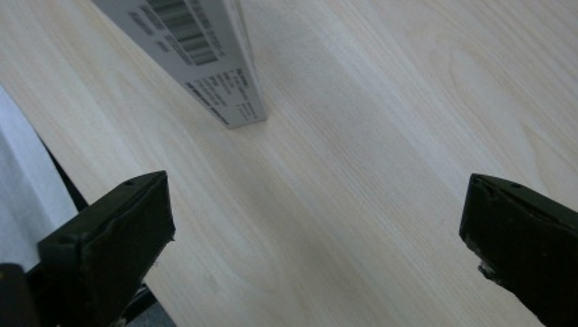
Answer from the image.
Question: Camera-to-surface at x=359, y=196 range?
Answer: 193 mm

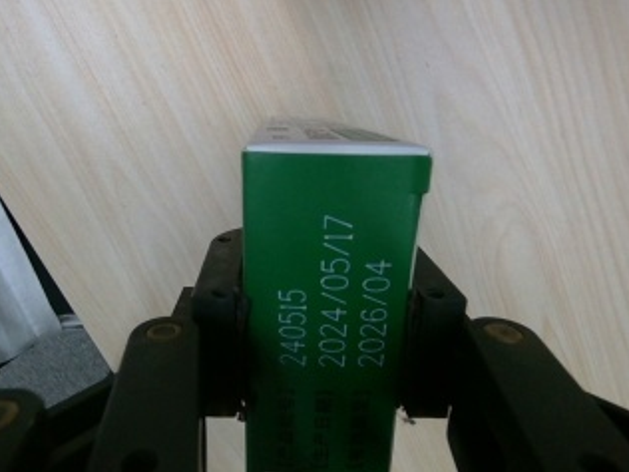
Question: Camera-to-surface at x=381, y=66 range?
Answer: 234 mm

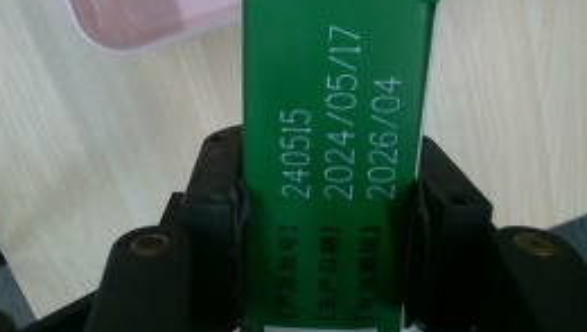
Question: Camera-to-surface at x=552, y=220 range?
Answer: 486 mm

